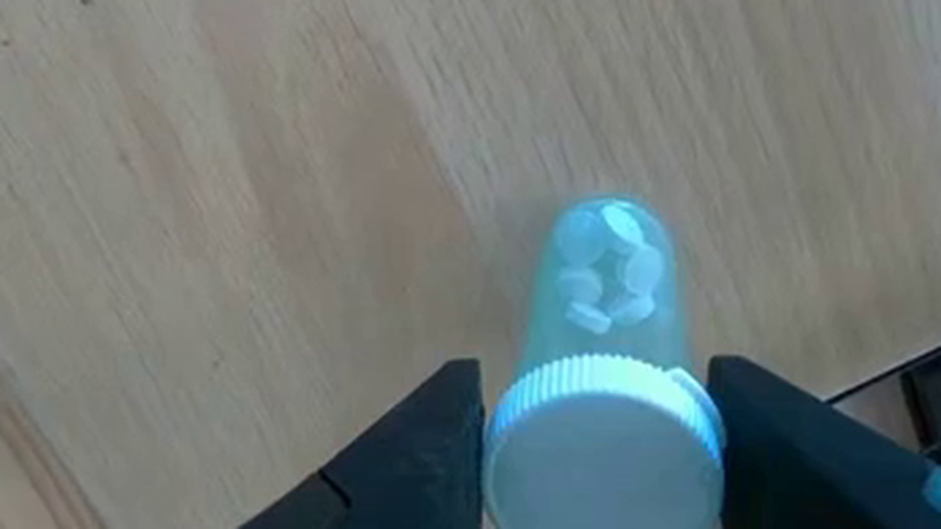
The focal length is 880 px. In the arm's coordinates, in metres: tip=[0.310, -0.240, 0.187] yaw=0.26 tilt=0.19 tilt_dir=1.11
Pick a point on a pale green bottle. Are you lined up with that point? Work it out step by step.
Pale green bottle: at (600, 275)
Where the gripper would land: (609, 391)
Gap right in the picture ≈ 0.003 m
Gap up in the picture ≈ 0.010 m
Picture right, in the arm's axes = (cos(yaw), sin(yaw)) = (cos(0.26), sin(0.26)) = (0.966, 0.257)
Picture up, in the arm's axes = (-sin(yaw), cos(yaw)) = (-0.257, 0.966)
Move = gap right × picture right + gap up × picture up = 0.003 × (0.966, 0.257) + 0.010 × (-0.257, 0.966) = (0.000, 0.010) m
Goal = tip + move = (0.310, -0.240) + (0.000, 0.010) = (0.310, -0.230) m
Length of the move = √(0.000² + 0.010²) = 0.010 m
Lined up (within 0.02 m)? 0.010 < 0.02, so yes
